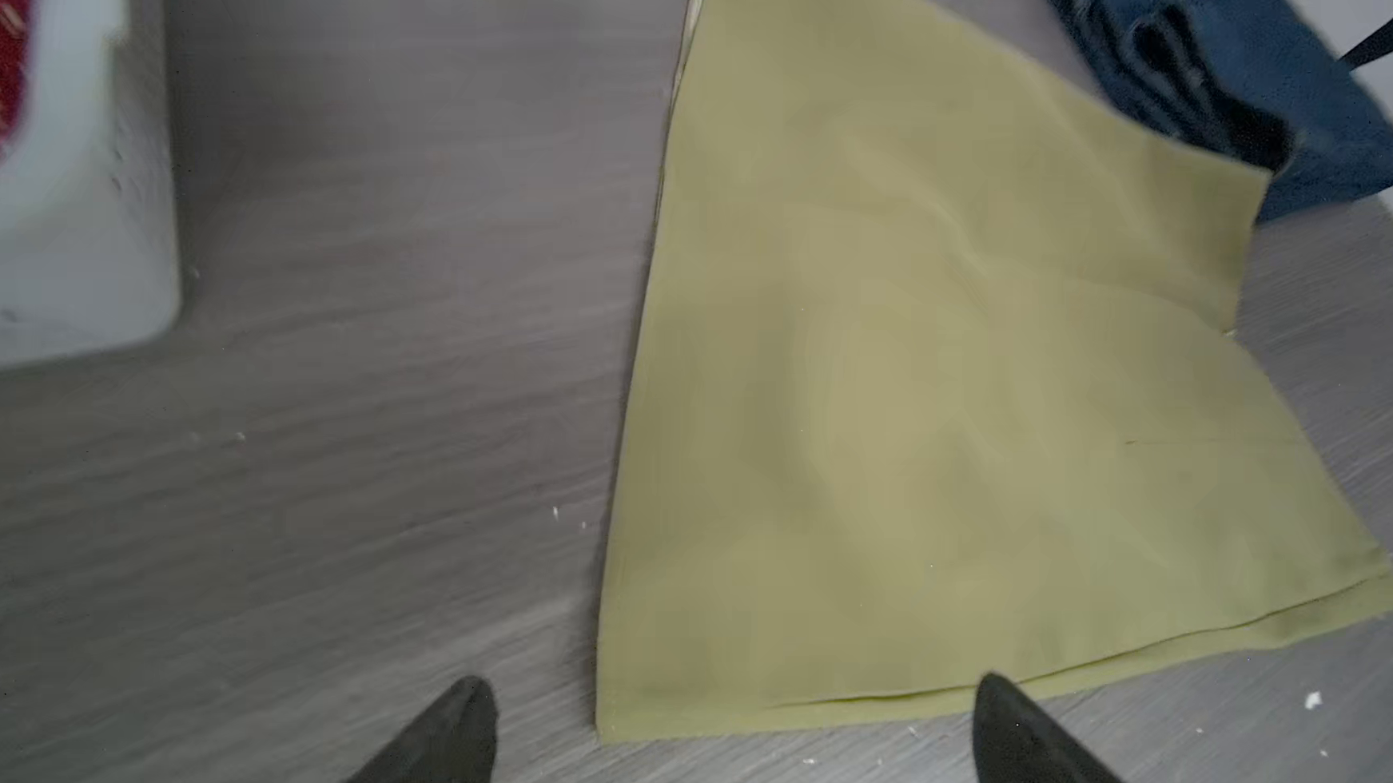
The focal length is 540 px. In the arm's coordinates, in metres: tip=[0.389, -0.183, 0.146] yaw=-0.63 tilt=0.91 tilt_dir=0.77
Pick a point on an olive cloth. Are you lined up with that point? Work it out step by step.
Olive cloth: pixel (965, 457)
Going straight down, the gripper lands at: (647, 687)
Error right in the image ≈ 0.156 m
Error up in the image ≈ 0.098 m
Image right, in the arm's axes = (cos(yaw), sin(yaw)) = (cos(-0.63), sin(-0.63)) = (0.808, -0.589)
Image up, in the arm's axes = (-sin(yaw), cos(yaw)) = (0.589, 0.808)
Move = error right · image right + error up · image up = 0.156 · (0.808, -0.589) + 0.098 · (0.589, 0.808) = (0.184, -0.013) m
New position = tip + move = (0.389, -0.183) + (0.184, -0.013) = (0.573, -0.196) m
Length of the move = √(0.184² + (-0.013)²) = 0.184 m
Lined up (within 0.02 m)? 0.184 ≥ 0.02, so no
